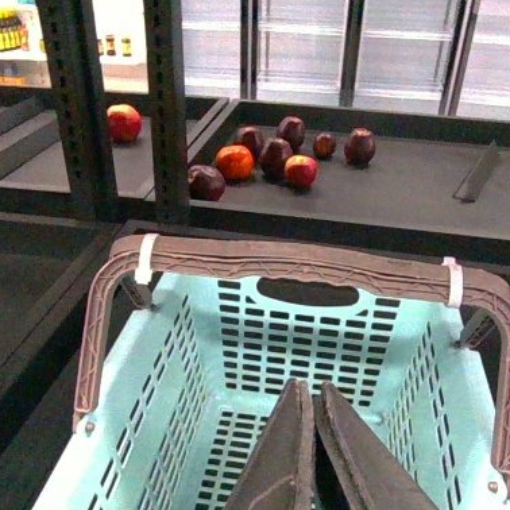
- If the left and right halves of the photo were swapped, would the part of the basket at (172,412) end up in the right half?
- yes
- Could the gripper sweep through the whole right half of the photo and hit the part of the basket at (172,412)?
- no
